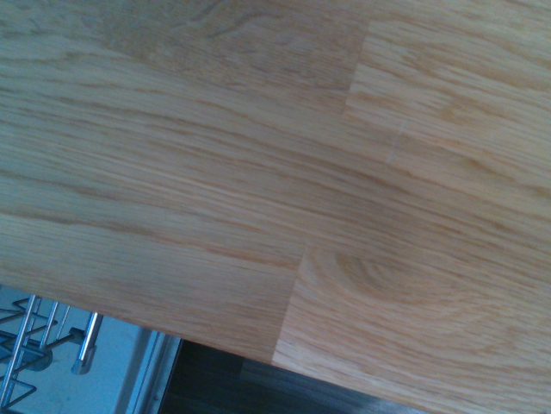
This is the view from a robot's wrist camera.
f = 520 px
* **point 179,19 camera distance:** 18 cm.
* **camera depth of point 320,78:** 18 cm.
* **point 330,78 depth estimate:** 18 cm.
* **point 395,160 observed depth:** 18 cm.
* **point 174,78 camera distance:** 18 cm.
